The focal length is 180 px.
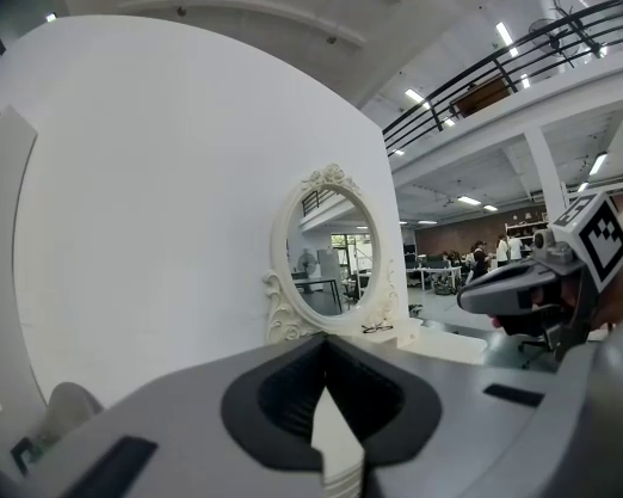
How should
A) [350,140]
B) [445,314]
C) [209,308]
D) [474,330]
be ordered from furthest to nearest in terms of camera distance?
[445,314]
[474,330]
[350,140]
[209,308]

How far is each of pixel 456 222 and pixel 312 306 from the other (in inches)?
265.57

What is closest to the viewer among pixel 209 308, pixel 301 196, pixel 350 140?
pixel 209 308

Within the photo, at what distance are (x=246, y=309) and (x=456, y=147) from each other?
3.001 meters

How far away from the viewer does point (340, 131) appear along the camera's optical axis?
2.809ft

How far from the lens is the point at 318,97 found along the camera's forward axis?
0.821 meters

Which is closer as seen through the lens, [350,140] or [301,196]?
[301,196]

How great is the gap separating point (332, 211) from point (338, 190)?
0.332 ft

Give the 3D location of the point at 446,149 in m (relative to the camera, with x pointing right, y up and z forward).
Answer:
(1.914, 1.431, 1.993)

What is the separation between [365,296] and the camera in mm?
820

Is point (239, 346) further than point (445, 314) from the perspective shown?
No

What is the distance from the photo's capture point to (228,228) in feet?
1.979

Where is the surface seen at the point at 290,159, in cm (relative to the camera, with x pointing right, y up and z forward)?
(-9.1, 38.1, 72.1)

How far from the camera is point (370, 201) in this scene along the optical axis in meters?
0.825

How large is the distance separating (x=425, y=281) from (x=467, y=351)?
226.71 inches

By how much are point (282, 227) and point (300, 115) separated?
0.584 meters

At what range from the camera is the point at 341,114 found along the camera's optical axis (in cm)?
87.9

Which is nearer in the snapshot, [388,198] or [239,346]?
[239,346]

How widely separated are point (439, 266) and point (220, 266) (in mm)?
6139

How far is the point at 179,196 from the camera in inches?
21.23

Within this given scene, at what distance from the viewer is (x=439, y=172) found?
2.468 meters

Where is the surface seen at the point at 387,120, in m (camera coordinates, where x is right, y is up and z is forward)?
(2.118, 3.705, 4.252)

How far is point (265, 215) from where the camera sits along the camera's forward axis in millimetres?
661
